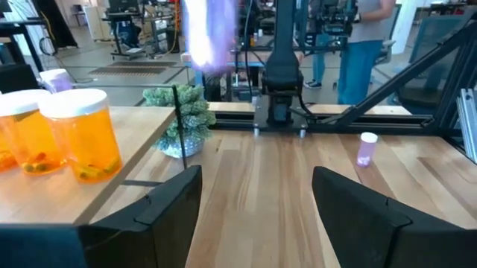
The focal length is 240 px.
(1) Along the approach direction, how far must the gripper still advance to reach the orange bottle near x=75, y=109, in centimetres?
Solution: 7
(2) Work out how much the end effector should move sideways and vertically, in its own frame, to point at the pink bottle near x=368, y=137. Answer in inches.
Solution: right: 9 and down: 4
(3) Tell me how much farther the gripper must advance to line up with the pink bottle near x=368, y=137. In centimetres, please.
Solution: 31
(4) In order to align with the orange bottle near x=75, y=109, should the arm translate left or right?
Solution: left
